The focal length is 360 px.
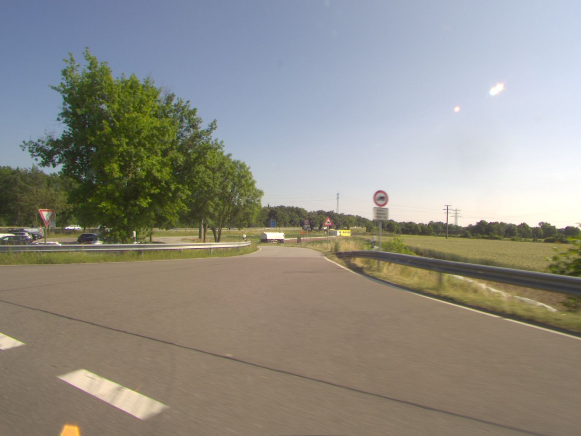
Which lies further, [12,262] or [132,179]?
[132,179]

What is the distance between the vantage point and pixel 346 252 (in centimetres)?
1838

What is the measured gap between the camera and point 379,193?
1271 centimetres

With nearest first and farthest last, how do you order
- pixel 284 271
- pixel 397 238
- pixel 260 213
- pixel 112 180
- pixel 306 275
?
pixel 306 275
pixel 284 271
pixel 112 180
pixel 397 238
pixel 260 213

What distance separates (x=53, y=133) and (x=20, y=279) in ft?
31.3

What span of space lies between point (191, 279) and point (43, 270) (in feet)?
19.7

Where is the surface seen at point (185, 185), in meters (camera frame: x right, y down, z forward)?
(-6.18, -1.84, 21.47)

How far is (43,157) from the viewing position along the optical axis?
64.2 ft

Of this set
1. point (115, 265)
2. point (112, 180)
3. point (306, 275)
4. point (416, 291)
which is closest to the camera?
point (416, 291)

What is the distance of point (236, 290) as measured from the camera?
8.50m

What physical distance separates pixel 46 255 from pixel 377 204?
14022 millimetres

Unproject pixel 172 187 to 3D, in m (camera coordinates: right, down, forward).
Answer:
(-6.62, -1.66, 20.60)

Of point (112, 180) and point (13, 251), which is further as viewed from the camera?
point (112, 180)

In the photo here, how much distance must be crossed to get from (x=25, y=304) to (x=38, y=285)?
2820 mm

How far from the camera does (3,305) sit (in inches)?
281

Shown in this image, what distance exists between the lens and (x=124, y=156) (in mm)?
18189

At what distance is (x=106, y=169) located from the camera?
17354 millimetres

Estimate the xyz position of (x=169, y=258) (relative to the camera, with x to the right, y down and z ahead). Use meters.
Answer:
(-6.04, 1.95, 18.32)

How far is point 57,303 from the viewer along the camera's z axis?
727 centimetres

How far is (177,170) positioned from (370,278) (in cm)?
1512

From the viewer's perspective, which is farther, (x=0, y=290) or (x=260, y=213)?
(x=260, y=213)

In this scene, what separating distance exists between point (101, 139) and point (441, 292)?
16872 mm

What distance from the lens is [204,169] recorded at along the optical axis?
21692 mm
